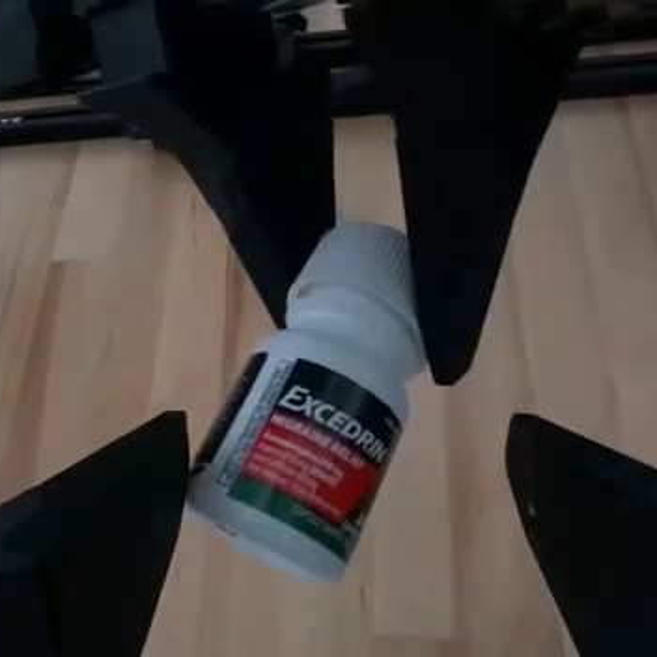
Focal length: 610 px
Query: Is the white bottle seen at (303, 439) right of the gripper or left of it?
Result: left
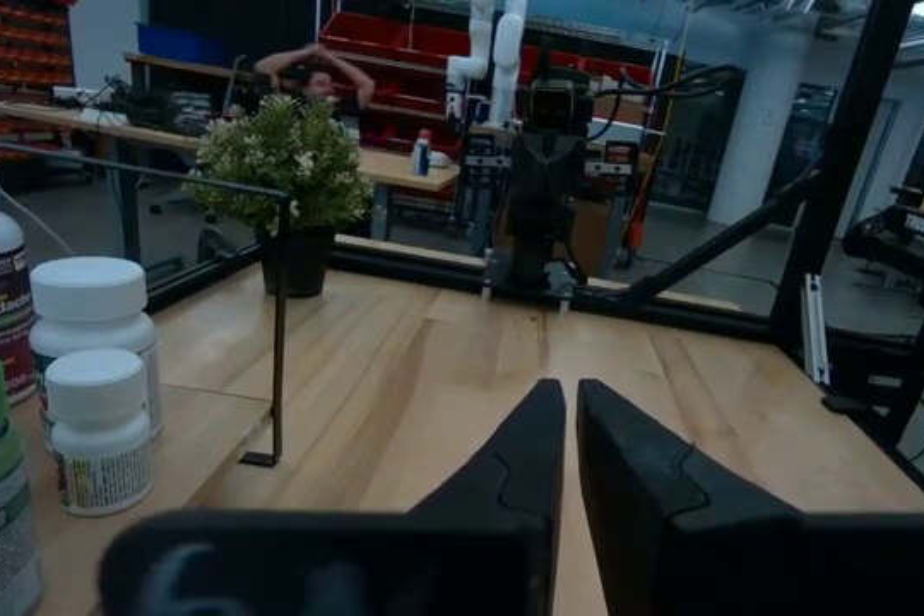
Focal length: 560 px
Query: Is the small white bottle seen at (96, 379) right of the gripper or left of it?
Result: left
